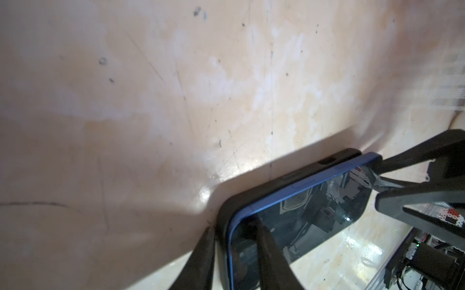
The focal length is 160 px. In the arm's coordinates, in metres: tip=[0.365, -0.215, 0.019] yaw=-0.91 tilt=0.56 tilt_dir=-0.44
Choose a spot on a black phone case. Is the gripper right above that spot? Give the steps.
Black phone case: pixel (224, 218)
Spot straight below the gripper: (233, 237)
Error right in the picture ≈ -0.004 m
Error up in the picture ≈ 0.011 m
Picture right, in the arm's axes = (cos(yaw), sin(yaw)) = (cos(-0.91), sin(-0.91)) = (0.614, -0.790)
Picture up, in the arm's axes = (-sin(yaw), cos(yaw)) = (0.790, 0.614)
Move = error right × picture right + error up × picture up = -0.004 × (0.614, -0.790) + 0.011 × (0.790, 0.614) = (0.006, 0.010) m
Goal = tip + move = (0.365, -0.215) + (0.006, 0.010) = (0.371, -0.205) m
Distance to move = √(0.006² + 0.010²) = 0.012 m
Lined up (within 0.02 m)? 0.012 < 0.02, so yes
